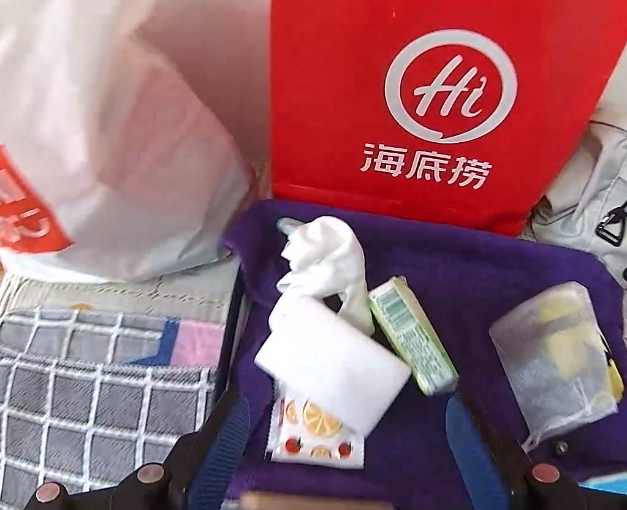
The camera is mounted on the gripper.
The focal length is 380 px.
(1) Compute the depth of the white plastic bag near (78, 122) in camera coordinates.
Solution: Relative to the camera, the white plastic bag near (78, 122) sits at a depth of 14.5cm.
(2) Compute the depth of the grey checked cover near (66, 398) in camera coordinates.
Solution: Relative to the camera, the grey checked cover near (66, 398) sits at a depth of 22.2cm.
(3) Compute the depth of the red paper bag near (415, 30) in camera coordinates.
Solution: Relative to the camera, the red paper bag near (415, 30) sits at a depth of 18.2cm.
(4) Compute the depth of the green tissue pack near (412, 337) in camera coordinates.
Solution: Relative to the camera, the green tissue pack near (412, 337) sits at a depth of 21.4cm.
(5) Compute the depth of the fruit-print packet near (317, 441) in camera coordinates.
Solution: Relative to the camera, the fruit-print packet near (317, 441) sits at a depth of 21.5cm.
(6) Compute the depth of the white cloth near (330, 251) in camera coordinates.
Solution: Relative to the camera, the white cloth near (330, 251) sits at a depth of 22.9cm.
